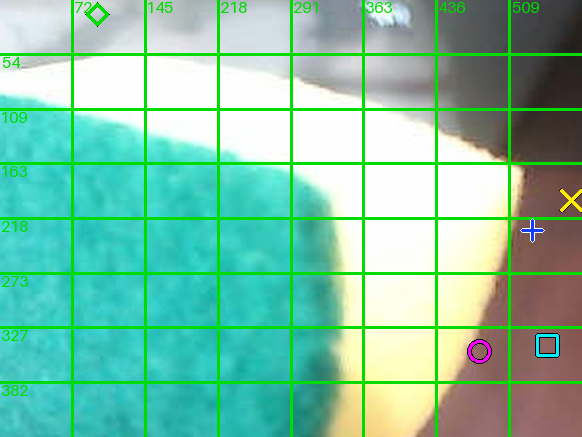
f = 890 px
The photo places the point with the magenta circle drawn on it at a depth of 59 cm.
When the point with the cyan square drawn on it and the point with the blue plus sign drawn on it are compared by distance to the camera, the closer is the point with the cyan square drawn on it.
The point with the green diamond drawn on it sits 71 cm from the camera.
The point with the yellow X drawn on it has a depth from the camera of 70 cm.
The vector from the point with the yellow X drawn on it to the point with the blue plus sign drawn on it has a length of 5 cm.
